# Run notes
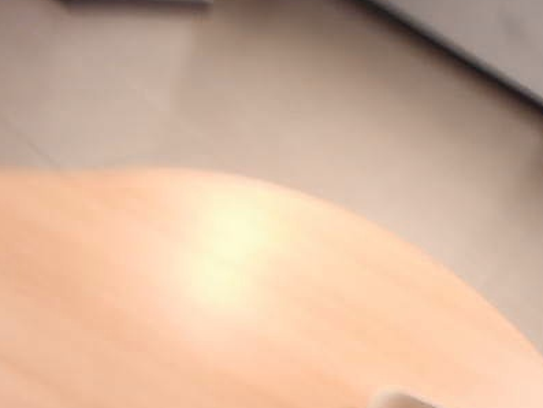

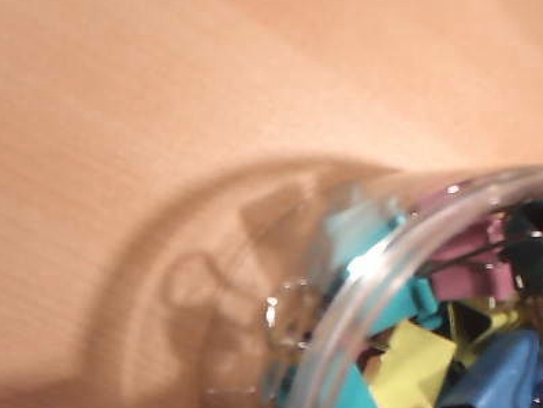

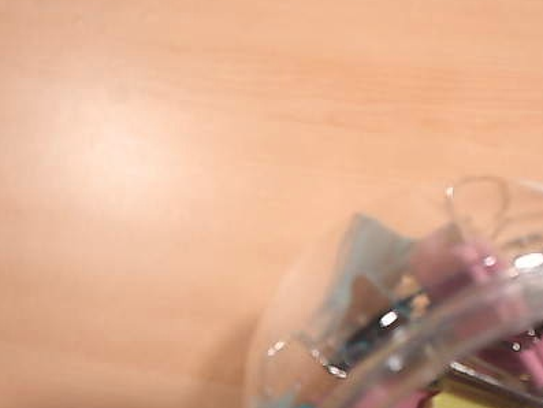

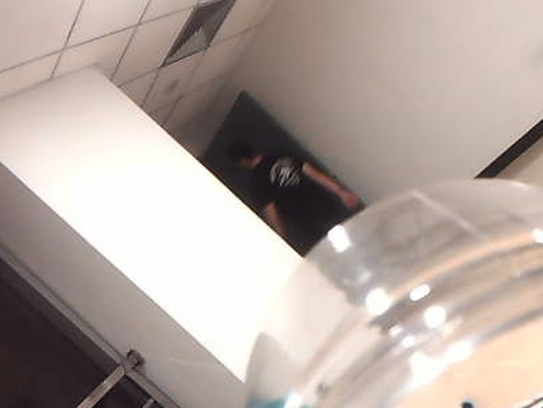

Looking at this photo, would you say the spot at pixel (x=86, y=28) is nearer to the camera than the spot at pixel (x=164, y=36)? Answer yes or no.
yes
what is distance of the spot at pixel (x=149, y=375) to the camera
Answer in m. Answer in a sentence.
The z-distance from the camera to the spot at pixel (x=149, y=375) is 3.14 meters.
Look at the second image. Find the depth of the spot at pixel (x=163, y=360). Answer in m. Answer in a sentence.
The photo places the spot at pixel (x=163, y=360) at a depth of 0.14 meters.
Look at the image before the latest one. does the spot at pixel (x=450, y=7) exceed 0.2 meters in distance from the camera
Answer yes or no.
yes
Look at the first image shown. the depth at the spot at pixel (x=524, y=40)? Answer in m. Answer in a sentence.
Seen from the camera, the spot at pixel (x=524, y=40) lies at a depth of 4.32 meters.
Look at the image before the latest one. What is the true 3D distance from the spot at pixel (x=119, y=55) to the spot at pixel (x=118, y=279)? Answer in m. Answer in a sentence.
As the crow flies, the spot at pixel (x=119, y=55) to the spot at pixel (x=118, y=279) is 0.12 meters.
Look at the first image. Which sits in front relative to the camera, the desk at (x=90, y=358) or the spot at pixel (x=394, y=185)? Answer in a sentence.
Of the spot at pixel (x=394, y=185) and the desk at (x=90, y=358), the one nearer the lens is the desk at (x=90, y=358).
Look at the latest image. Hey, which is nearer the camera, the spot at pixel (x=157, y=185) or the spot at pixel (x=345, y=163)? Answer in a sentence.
The spot at pixel (x=157, y=185) and the spot at pixel (x=345, y=163) differ in depth, and the closer of them is the spot at pixel (x=157, y=185).
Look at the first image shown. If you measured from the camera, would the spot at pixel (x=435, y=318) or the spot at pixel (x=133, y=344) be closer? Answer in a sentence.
Of the spot at pixel (x=435, y=318) and the spot at pixel (x=133, y=344), the one in front from the camera's view is the spot at pixel (x=133, y=344).
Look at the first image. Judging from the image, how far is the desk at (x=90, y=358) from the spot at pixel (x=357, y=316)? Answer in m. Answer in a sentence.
From the desk at (x=90, y=358) to the spot at pixel (x=357, y=316) it is 0.31 meters.
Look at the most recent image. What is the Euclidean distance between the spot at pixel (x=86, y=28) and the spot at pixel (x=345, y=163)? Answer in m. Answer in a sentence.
The straight-line distance between the spot at pixel (x=86, y=28) and the spot at pixel (x=345, y=163) is 2.26 meters.
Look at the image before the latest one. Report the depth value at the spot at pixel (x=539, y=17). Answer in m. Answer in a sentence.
The depth at the spot at pixel (x=539, y=17) is 0.29 meters.
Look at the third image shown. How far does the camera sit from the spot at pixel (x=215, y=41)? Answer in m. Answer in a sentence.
The spot at pixel (x=215, y=41) appears at a camera distance of 0.32 meters.
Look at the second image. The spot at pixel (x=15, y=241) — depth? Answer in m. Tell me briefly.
The spot at pixel (x=15, y=241) sits 0.13 meters from the camera.
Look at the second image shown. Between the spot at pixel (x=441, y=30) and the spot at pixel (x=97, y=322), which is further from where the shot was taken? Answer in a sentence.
Of the spot at pixel (x=97, y=322) and the spot at pixel (x=441, y=30), the one with the larger depth is the spot at pixel (x=441, y=30).
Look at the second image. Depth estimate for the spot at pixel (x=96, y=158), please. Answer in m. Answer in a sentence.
The estimated depth of the spot at pixel (x=96, y=158) from the camera is 0.13 meters.
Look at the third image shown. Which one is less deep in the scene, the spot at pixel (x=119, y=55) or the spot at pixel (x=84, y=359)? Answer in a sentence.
Weighing the spot at pixel (x=119, y=55) against the spot at pixel (x=84, y=359) for camera distance, the nearer is the spot at pixel (x=84, y=359).
